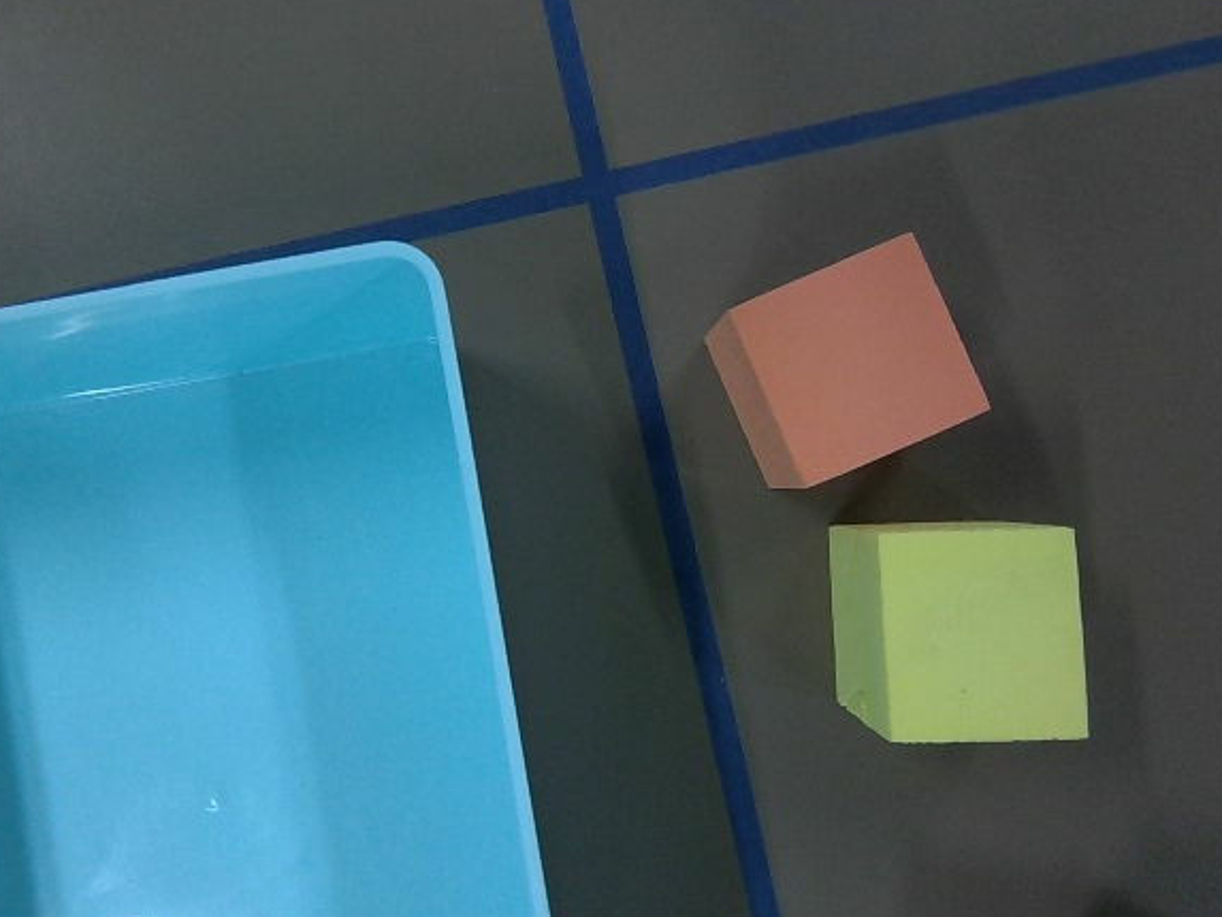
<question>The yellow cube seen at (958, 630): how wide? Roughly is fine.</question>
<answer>8cm</answer>
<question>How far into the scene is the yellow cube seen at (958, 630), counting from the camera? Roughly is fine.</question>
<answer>30cm</answer>
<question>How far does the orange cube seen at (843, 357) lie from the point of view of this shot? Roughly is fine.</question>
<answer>30cm</answer>
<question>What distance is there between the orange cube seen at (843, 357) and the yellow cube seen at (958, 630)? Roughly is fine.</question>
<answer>9cm</answer>
